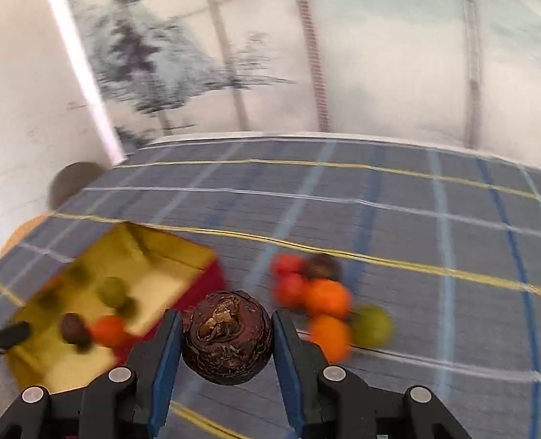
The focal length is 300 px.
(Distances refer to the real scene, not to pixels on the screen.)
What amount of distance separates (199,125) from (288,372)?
1499 millimetres

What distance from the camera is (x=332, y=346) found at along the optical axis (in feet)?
0.690

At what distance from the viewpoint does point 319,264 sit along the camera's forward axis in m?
0.283

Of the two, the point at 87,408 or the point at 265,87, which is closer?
the point at 87,408

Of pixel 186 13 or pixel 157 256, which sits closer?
pixel 157 256

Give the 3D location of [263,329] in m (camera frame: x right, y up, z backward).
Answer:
(-0.002, -0.041, -0.107)

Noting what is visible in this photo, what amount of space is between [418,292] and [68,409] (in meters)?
0.295

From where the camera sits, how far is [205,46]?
1.141 m

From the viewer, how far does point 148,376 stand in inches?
2.77

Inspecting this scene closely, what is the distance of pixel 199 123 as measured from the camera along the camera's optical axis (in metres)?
1.425

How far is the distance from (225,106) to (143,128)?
616mm

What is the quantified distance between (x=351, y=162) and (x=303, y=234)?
211 millimetres

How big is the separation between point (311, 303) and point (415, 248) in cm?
15.5

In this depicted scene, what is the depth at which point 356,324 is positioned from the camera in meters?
0.223

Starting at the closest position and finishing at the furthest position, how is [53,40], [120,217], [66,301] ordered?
[66,301] → [120,217] → [53,40]

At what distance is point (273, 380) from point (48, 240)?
0.514 m

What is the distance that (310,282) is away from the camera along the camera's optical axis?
0.907 feet

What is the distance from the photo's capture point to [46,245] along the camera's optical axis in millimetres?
449

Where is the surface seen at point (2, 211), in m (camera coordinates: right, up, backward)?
(-1.488, 0.084, -1.170)

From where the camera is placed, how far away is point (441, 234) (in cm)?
32.7

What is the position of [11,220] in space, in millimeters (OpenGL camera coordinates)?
(-1469, 26, -1227)

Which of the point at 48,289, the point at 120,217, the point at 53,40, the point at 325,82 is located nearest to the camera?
the point at 48,289
